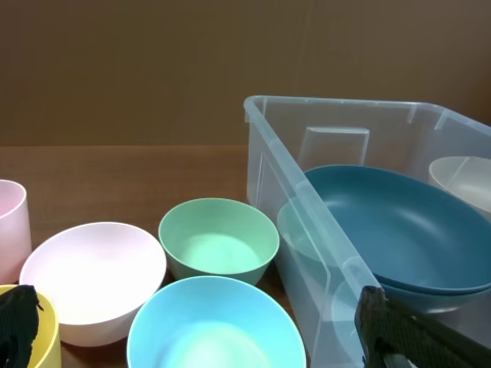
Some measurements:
[INFO] end effector to the blue bowl located at (211, 323) axial (m): 0.128
[INFO] end effector lateral offset to the green bowl located at (220, 240) (m): 0.024 right
[INFO] Cam view up-or-down from the gripper's centerline for the blue bowl located at (211, 323): down
